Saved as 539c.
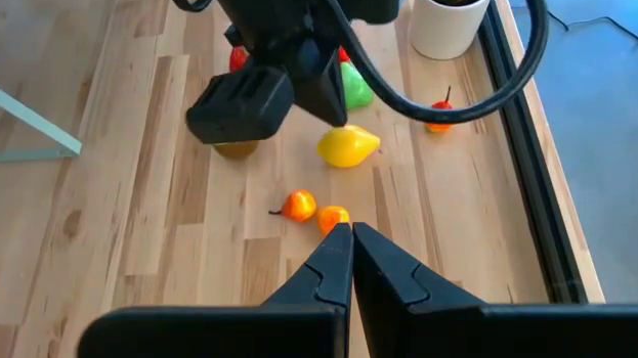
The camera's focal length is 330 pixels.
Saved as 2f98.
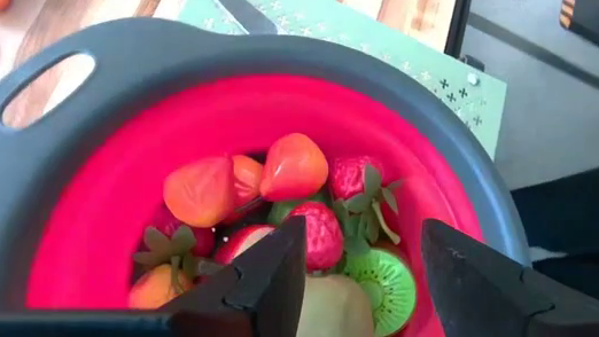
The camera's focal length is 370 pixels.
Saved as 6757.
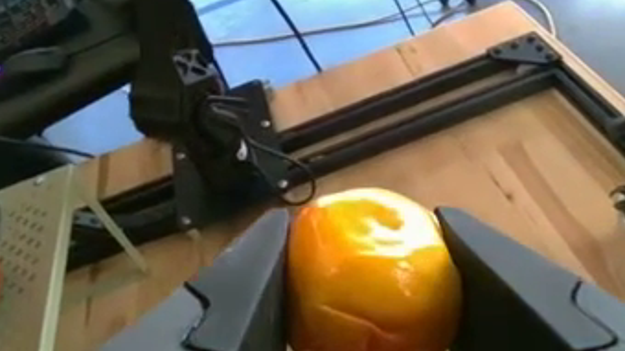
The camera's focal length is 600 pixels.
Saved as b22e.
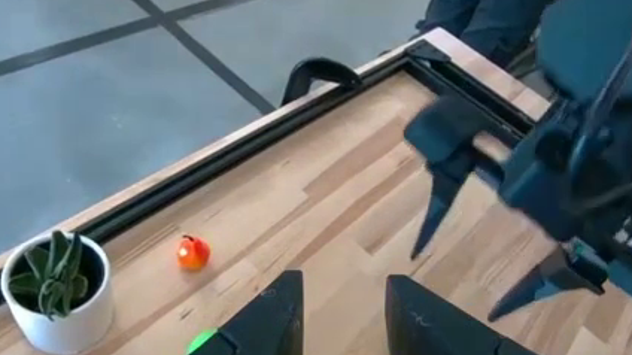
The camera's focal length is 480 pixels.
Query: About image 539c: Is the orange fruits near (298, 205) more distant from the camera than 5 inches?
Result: yes
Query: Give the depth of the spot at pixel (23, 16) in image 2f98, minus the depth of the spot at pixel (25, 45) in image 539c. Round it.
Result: -5 inches
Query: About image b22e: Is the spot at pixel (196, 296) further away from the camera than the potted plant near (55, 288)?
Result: yes
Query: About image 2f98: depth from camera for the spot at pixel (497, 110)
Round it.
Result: 10 inches
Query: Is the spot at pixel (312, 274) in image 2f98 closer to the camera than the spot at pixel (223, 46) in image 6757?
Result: yes
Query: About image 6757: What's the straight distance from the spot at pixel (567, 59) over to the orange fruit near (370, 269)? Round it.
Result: 25 inches
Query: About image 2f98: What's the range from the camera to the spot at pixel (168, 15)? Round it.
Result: 15 inches
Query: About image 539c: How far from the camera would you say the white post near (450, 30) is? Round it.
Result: 13 inches
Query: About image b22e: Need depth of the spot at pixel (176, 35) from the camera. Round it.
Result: 85 inches
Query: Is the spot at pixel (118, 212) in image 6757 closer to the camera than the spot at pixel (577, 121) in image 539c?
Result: yes
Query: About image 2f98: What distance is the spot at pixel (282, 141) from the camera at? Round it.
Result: 7 inches
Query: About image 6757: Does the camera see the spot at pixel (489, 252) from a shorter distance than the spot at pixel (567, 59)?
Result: yes
